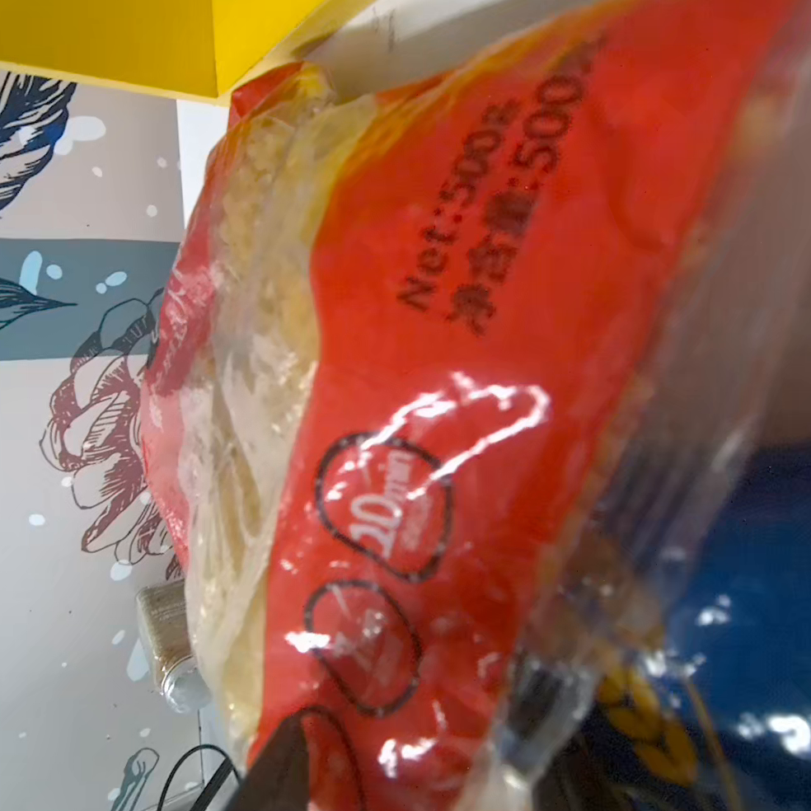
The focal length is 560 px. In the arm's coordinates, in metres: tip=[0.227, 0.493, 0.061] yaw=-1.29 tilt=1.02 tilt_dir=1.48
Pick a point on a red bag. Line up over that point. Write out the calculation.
Red bag: pixel (445, 324)
Where the gripper would land: (422, 744)
Offset right in the picture ≈ 0.018 m
Offset up in the picture ≈ 0.066 m
Picture right, in the arm's axes = (cos(yaw), sin(yaw)) = (cos(-1.29), sin(-1.29)) = (0.277, -0.961)
Picture up, in the arm's axes = (-sin(yaw), cos(yaw)) = (0.961, 0.277)
Move = offset right × picture right + offset up × picture up = 0.018 × (0.277, -0.961) + 0.066 × (0.961, 0.277) = (0.068, 0.001) m
Target = tip + move = (0.227, 0.493) + (0.068, 0.001) = (0.295, 0.494) m
Distance to move = √(0.068² + 0.001²) = 0.068 m
Already lined up (within 0.02 m)? 0.068 ≥ 0.02, so no
